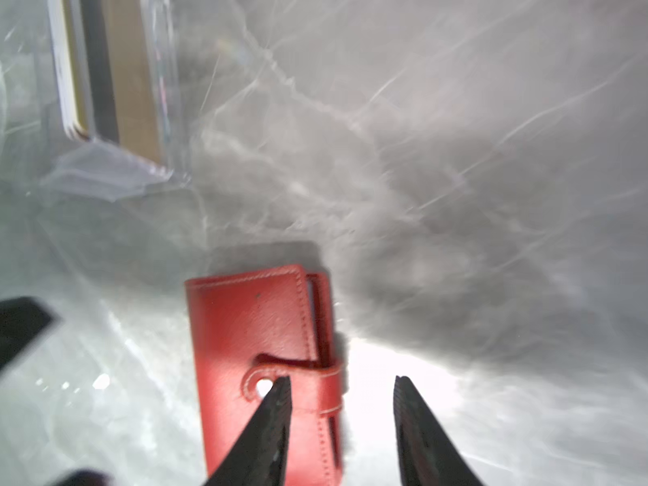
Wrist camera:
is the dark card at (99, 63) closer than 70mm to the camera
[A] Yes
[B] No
B
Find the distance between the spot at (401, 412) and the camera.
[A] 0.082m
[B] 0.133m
A
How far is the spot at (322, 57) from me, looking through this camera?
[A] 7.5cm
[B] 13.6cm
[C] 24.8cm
B
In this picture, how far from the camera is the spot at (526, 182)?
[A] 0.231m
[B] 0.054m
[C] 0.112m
C
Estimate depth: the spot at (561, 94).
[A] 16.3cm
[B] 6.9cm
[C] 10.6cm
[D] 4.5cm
C
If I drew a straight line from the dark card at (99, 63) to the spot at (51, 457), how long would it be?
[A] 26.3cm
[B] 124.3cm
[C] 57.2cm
A
